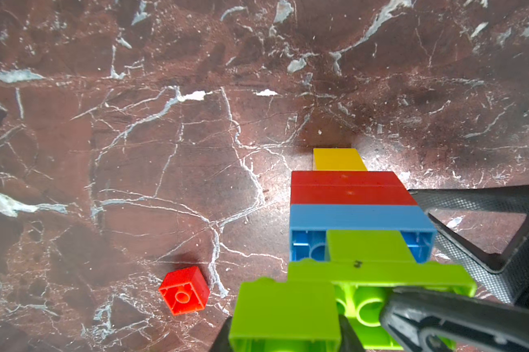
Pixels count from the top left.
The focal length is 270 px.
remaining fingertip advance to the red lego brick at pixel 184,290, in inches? Around 4.4 inches forward.
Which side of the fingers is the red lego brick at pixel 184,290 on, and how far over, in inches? Should be 3.6 inches to the left.
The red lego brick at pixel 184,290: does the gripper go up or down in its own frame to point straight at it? It's down in the gripper's frame.
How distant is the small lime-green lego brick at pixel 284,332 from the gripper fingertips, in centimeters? My estimate: 1.9 centimeters.
